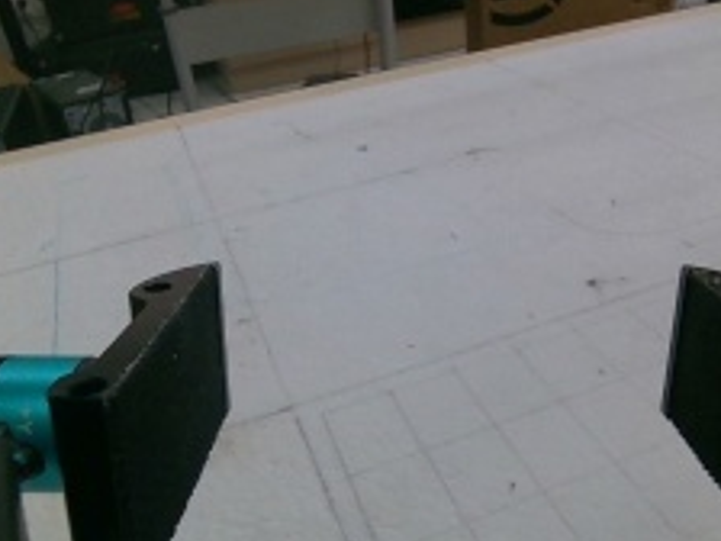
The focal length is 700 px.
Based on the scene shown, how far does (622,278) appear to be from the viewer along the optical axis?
0.228 meters

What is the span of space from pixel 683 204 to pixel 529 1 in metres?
1.667

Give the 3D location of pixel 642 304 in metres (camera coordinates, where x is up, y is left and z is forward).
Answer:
(-0.011, -0.088, 0.214)

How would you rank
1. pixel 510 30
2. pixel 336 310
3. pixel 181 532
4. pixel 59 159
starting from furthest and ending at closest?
pixel 510 30 > pixel 59 159 > pixel 336 310 > pixel 181 532

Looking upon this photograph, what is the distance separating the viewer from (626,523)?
0.494ft

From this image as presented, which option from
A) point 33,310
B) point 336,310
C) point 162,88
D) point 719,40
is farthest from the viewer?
point 162,88

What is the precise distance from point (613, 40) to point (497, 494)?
1.264 ft

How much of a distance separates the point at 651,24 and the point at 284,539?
45.1 cm

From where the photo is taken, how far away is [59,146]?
40.1 cm

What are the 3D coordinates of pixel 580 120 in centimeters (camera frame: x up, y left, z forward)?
(7.4, -11.0, 34.5)

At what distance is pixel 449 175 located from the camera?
12.19 inches

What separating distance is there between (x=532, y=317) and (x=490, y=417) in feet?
0.150

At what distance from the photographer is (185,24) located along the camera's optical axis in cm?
178.7

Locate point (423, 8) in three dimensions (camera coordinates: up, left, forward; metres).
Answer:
(0.949, -0.230, 2.530)

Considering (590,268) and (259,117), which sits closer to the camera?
(590,268)

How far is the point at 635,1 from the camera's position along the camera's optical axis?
1801mm

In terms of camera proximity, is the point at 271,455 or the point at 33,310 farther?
the point at 33,310

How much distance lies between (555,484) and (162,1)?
186.2cm

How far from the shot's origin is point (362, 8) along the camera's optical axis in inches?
74.76

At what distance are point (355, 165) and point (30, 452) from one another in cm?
26.5

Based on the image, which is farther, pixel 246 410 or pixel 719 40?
pixel 719 40

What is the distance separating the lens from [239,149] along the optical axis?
0.363 m

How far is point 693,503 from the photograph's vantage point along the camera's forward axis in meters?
0.152
